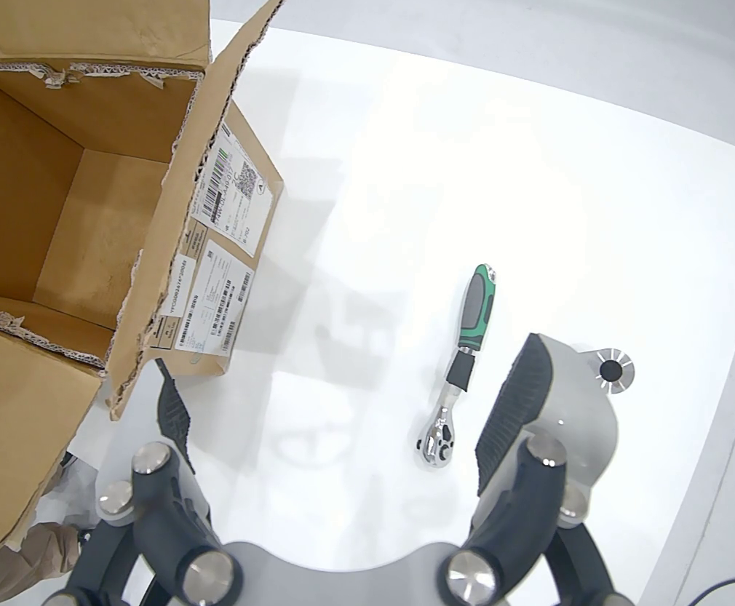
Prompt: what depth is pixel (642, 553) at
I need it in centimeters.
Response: About 30.4 cm.

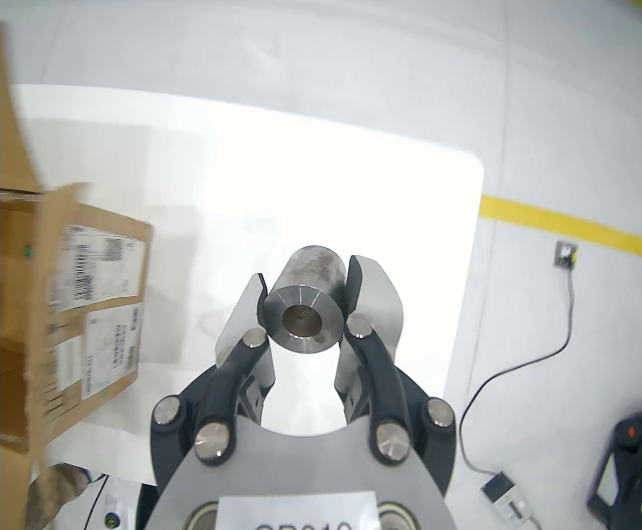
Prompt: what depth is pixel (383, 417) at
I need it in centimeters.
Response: About 6.6 cm.

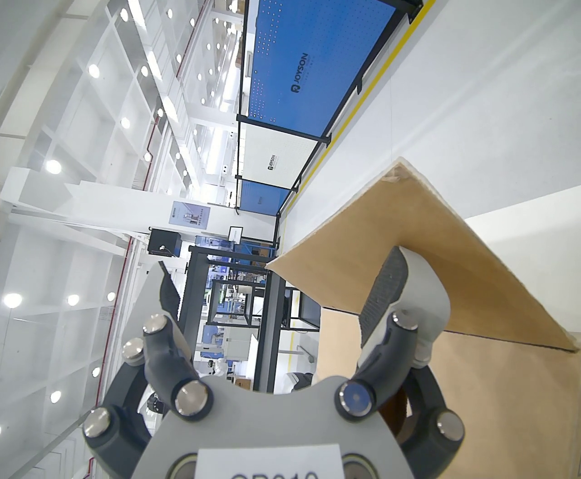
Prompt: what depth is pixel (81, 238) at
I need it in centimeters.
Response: About 368.6 cm.

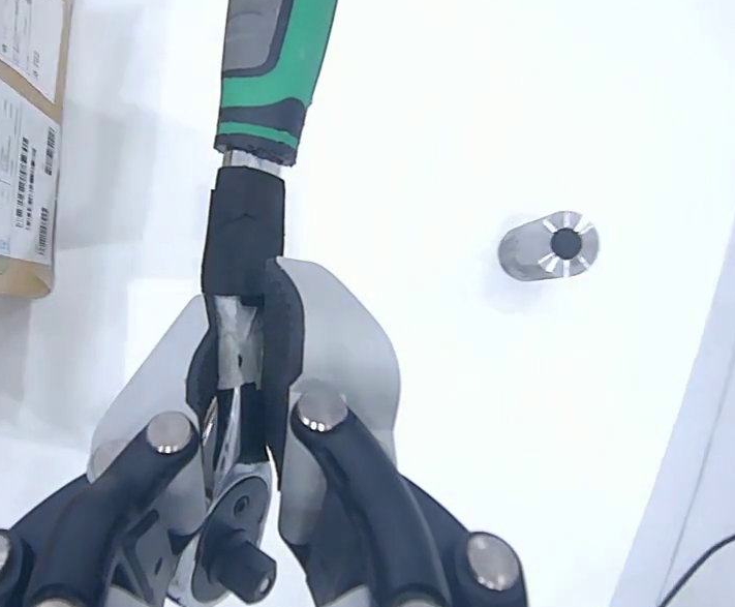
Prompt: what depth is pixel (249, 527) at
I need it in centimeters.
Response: About 12.2 cm.

